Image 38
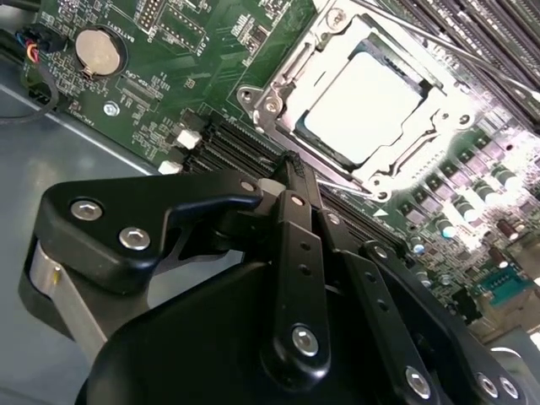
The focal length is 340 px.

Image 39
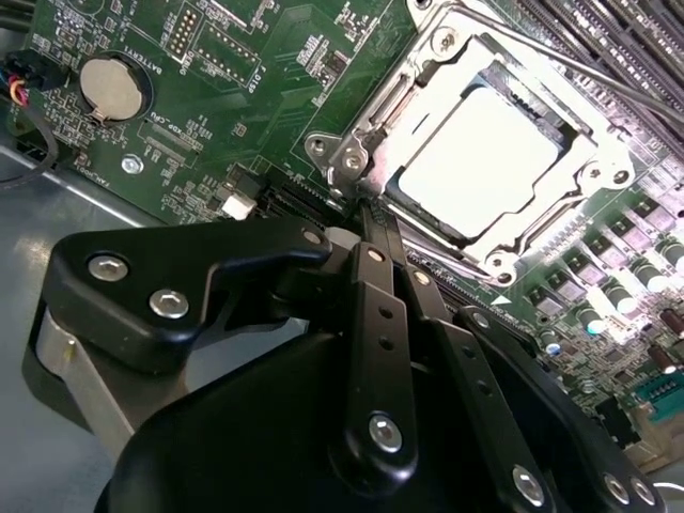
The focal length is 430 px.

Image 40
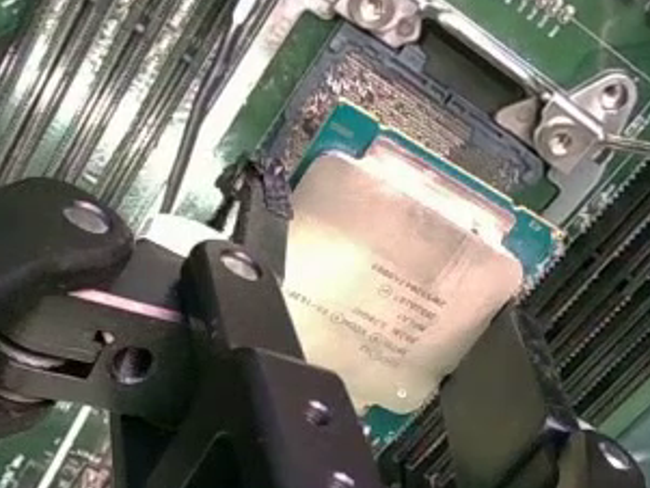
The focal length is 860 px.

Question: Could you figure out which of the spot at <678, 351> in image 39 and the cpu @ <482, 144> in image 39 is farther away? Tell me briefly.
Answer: The farther one is the spot at <678, 351> in image 39.

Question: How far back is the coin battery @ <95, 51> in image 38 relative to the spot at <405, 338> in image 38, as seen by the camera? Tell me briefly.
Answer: About 2.9 inches further away.

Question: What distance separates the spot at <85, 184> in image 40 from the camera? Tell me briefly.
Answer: Looks like 7.2 inches.

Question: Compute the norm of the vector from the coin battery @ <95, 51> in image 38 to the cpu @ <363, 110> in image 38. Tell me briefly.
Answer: roughly 5.0 inches

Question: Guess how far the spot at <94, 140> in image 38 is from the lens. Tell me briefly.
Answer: About 6.9 inches.

